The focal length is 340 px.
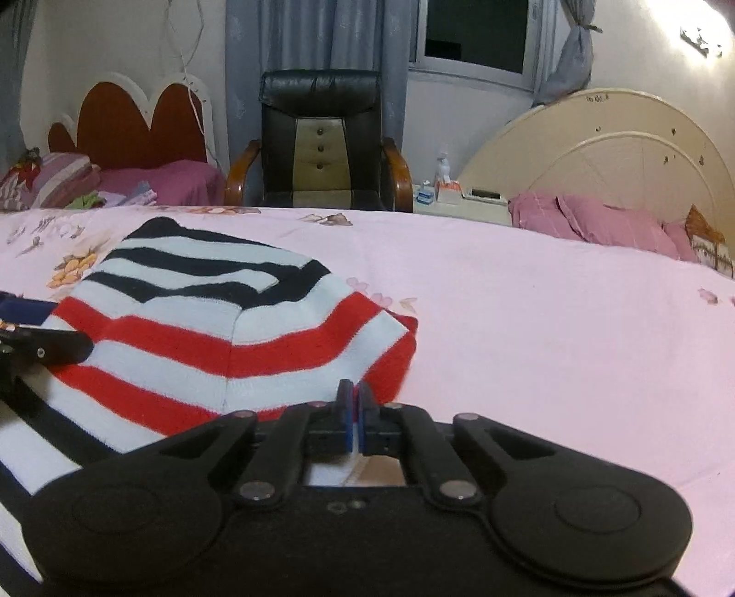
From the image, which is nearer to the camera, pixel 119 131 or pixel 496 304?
pixel 496 304

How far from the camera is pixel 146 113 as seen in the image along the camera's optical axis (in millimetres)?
1218

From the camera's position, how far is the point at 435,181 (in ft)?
4.49

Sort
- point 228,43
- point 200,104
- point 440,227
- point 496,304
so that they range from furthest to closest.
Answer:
1. point 200,104
2. point 228,43
3. point 440,227
4. point 496,304

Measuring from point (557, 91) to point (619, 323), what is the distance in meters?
1.32

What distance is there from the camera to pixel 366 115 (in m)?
1.08

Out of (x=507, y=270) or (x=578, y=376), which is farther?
(x=507, y=270)

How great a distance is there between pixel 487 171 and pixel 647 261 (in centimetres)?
114.4

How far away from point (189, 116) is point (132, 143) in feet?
1.25

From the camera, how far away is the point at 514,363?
0.731 feet

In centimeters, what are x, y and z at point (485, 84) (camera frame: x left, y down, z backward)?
(-51.9, -98.9, -114.5)

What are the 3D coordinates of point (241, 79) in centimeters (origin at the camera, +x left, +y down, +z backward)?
(48.9, -96.8, -108.9)

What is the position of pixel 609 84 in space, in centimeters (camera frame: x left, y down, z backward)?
(-106.0, -100.4, -92.7)

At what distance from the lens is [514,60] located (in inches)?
42.16

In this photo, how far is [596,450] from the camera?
0.559 ft

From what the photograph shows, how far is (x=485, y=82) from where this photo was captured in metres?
1.14

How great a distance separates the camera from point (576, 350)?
0.771 ft

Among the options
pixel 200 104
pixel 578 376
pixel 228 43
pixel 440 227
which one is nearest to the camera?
pixel 578 376

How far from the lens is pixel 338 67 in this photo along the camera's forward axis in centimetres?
104.5

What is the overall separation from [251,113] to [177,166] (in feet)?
1.51

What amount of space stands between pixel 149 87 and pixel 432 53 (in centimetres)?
131.1

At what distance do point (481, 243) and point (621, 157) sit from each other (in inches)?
58.48
